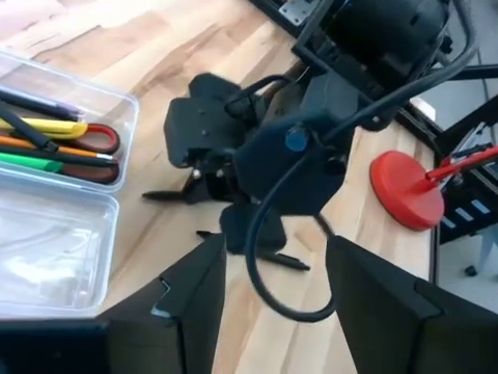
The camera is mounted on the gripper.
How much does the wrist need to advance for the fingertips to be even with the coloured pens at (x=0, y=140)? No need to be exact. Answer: 0.22 meters
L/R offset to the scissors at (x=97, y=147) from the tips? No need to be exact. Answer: 0.18 meters to the left
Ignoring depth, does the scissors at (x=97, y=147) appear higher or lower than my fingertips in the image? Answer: higher
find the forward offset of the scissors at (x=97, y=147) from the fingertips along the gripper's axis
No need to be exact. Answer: 0.27 meters
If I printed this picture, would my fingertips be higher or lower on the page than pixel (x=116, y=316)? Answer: higher
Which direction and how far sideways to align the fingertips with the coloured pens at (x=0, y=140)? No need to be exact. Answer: 0.25 meters to the left
